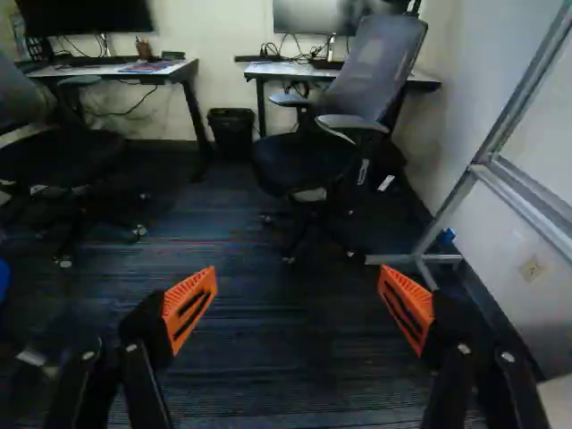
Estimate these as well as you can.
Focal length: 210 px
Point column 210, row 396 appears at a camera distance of 0.77 m.
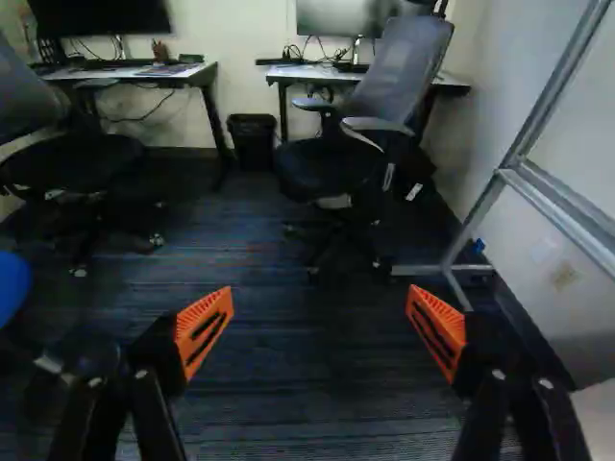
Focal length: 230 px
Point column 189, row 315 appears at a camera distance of 0.14 m.
